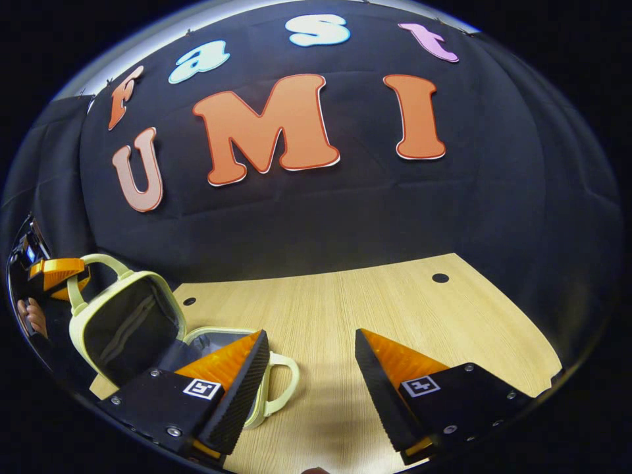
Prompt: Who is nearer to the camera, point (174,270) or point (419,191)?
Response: Point (419,191)

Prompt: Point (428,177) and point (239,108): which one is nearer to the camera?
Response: Point (239,108)

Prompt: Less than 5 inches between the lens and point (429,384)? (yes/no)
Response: Yes

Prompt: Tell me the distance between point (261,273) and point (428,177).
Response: 24.4 inches

